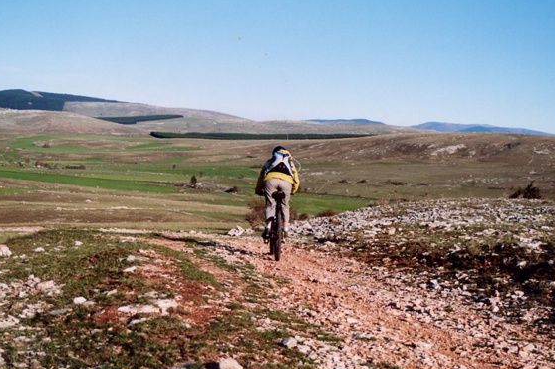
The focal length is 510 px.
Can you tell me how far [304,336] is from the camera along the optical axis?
27.1 feet

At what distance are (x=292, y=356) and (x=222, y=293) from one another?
329 cm

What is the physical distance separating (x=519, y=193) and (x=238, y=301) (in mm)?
37584

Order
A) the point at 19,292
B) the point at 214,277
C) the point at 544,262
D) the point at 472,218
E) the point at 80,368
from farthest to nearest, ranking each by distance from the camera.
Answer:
the point at 472,218 > the point at 544,262 > the point at 214,277 > the point at 19,292 > the point at 80,368

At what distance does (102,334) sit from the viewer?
7.42m

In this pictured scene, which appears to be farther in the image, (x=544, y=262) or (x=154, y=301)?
(x=544, y=262)

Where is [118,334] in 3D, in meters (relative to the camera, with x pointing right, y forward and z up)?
(-2.32, 7.40, -2.18)

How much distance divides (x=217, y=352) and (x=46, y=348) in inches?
93.2

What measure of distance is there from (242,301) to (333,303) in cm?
202

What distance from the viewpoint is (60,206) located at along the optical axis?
2091 inches

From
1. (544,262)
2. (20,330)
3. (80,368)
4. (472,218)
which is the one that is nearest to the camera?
(80,368)

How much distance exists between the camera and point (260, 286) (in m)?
11.7

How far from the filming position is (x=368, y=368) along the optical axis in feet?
23.9

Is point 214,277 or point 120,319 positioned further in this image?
point 214,277

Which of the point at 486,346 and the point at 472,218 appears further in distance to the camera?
the point at 472,218

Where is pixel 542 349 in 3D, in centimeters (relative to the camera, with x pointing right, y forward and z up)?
(452, 884, -282)

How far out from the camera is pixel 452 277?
45.7 ft

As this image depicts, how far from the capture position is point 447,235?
59.1ft

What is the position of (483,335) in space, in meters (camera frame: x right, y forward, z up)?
(3.82, 9.58, -2.80)

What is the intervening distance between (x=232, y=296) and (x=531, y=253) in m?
8.89

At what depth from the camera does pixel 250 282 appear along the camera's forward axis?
11870 millimetres

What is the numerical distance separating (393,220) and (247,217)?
2760 cm

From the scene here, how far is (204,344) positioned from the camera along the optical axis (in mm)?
7219
